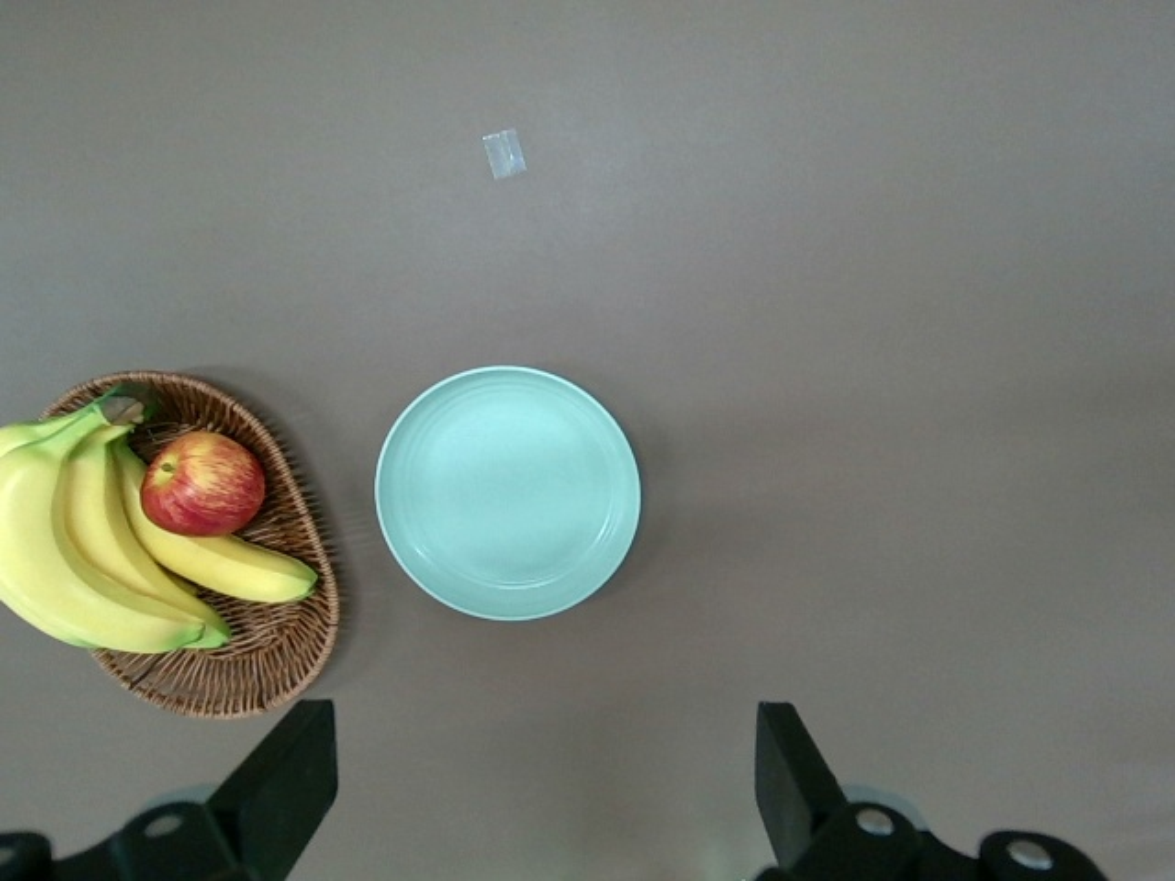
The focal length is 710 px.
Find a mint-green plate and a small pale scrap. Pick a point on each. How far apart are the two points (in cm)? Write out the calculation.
Mint-green plate: at (509, 494), depth ≈ 55.2 cm
Small pale scrap: at (505, 155), depth ≈ 50.3 cm
Difference in the image plane ≈ 24.4 cm
Depth difference = 55.2 - 50.3 = 4.9 cm
Straight-line distance = √(difference in the image plane² + depth difference²) = √(24.4² + 4.9²) = 24.9 cm
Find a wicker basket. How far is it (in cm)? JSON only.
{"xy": [278, 634], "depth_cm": 56.7}
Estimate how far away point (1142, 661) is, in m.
0.592
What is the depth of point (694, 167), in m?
0.506
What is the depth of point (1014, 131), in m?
0.502
